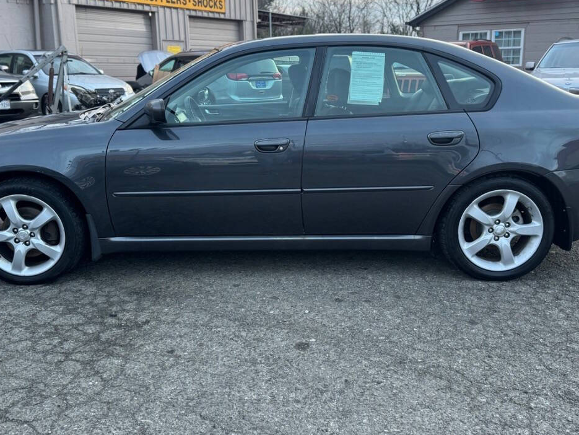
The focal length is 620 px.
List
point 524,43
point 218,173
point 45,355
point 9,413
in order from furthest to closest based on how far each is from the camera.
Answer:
1. point 524,43
2. point 218,173
3. point 45,355
4. point 9,413

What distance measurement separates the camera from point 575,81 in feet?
30.5

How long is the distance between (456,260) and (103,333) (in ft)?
7.07

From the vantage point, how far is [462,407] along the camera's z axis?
260 centimetres

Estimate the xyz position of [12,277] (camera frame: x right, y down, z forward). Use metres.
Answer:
(-1.73, 0.38, 3.84)

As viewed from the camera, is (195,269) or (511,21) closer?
(195,269)

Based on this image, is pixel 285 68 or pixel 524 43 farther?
pixel 524 43

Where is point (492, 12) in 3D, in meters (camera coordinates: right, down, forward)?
(6.31, -6.36, 19.16)

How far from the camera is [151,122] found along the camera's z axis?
3.74m

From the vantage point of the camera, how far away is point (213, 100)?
3.88 metres

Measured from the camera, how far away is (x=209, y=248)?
3.93 m

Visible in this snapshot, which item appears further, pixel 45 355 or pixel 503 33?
pixel 503 33

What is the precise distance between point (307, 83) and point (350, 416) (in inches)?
82.4

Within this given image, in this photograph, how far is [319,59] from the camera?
386cm

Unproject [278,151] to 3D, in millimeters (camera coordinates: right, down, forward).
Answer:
(-64, -398, 3717)

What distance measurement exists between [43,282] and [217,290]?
1107 millimetres

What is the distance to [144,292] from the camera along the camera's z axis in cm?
377

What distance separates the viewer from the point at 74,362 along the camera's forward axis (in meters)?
2.94

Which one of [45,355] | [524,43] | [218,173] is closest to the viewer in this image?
[45,355]

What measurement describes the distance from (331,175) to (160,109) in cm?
110

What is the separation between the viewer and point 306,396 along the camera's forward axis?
2669mm

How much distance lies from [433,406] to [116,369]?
142cm

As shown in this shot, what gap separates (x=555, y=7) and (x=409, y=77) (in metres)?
16.9
